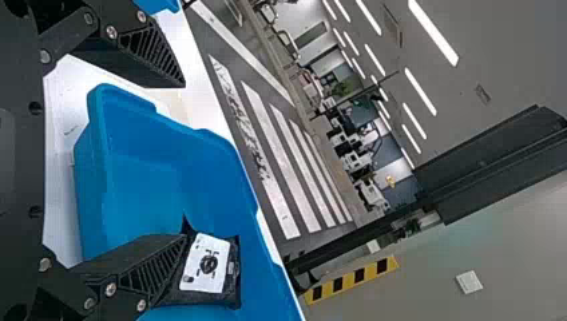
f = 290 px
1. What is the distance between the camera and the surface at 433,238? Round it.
approximately 2.1 metres
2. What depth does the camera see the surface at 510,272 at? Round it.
approximately 1.9 metres
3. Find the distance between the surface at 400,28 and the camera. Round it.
approximately 5.4 metres
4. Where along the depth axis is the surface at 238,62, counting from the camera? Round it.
approximately 4.5 metres
